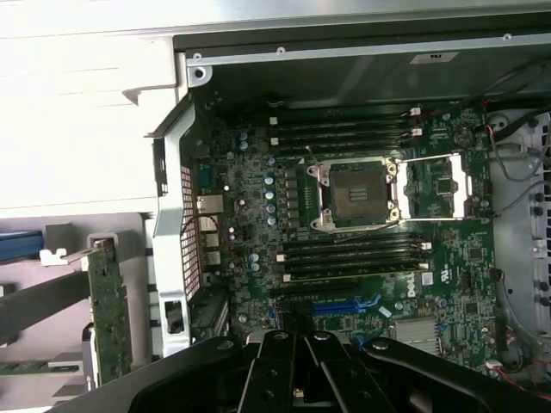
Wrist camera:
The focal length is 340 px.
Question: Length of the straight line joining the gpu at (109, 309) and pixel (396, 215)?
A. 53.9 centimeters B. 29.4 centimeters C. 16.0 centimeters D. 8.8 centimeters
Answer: B

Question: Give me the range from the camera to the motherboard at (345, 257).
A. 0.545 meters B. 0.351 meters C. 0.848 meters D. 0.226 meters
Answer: B

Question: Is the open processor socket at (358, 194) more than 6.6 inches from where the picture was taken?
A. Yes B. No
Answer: A

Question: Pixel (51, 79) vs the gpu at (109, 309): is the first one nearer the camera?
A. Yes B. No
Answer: B

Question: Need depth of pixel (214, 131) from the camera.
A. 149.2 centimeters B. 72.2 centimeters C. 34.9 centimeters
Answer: C

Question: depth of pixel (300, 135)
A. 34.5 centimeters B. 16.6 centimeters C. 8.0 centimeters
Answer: A

